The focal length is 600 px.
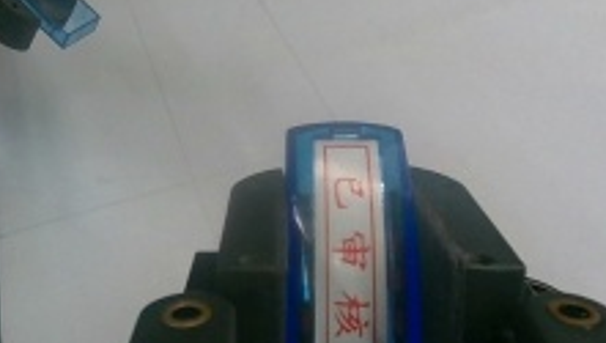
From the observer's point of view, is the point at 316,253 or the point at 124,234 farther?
the point at 124,234

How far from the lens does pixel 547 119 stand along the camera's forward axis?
36.2cm

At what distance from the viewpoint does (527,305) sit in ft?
0.237

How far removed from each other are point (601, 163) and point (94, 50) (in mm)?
332

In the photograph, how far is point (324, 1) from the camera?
1.483 feet

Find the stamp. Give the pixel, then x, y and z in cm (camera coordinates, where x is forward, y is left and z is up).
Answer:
(349, 270), at (8.4, -0.6, -1.4)

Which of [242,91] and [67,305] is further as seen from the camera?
[242,91]

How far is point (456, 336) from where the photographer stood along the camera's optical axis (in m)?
0.075

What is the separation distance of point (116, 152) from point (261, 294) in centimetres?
29.4

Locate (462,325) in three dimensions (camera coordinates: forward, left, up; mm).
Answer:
(74, -20, -19)

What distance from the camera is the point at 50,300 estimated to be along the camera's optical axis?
0.281m

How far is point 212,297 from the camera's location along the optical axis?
0.073 meters

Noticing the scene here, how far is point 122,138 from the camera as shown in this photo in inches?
13.99

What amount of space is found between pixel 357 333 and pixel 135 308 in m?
0.217

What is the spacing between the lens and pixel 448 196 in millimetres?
92

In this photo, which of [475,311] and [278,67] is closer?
[475,311]

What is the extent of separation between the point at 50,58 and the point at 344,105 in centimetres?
20.6

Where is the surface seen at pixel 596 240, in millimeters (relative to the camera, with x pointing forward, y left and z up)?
(302, -148, -35)
